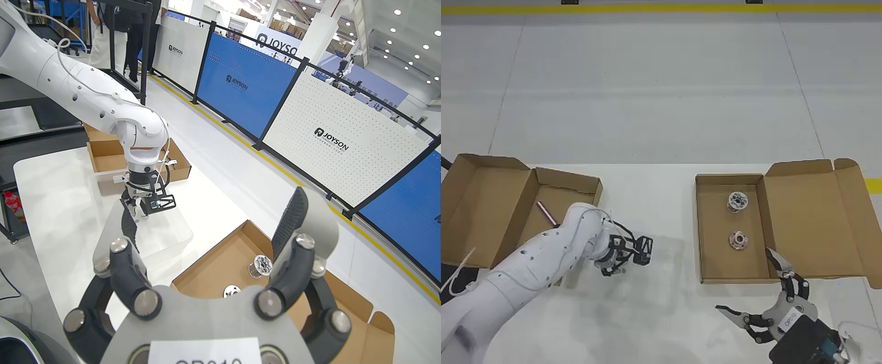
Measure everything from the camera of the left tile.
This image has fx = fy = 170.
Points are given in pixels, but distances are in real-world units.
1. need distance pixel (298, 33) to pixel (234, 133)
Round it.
Around 3.3 m
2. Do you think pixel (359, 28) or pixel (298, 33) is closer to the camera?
Pixel (359, 28)
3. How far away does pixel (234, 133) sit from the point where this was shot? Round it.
Around 2.4 m
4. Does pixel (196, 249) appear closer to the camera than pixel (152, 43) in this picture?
Yes
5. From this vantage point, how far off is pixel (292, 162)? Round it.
Around 2.0 m
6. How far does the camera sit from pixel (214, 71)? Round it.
Around 2.3 m
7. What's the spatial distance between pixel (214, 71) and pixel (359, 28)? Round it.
Around 3.2 m
